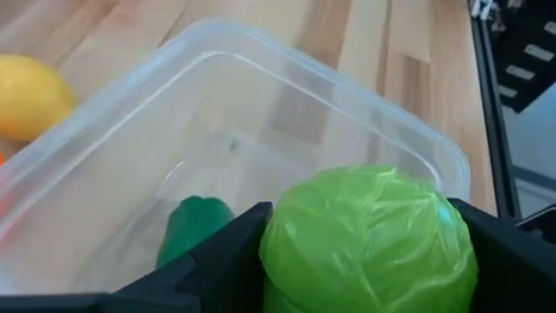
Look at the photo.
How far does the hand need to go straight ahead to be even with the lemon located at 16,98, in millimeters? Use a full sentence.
The axial distance from the jaws to the lemon located at 16,98 is 86mm.

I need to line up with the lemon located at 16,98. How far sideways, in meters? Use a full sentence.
Taken left-right from the claw, the lemon located at 16,98 is located 0.159m left.

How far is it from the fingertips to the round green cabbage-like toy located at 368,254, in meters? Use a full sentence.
Distance from the claw tips to the round green cabbage-like toy located at 368,254 is estimated at 0.038m.

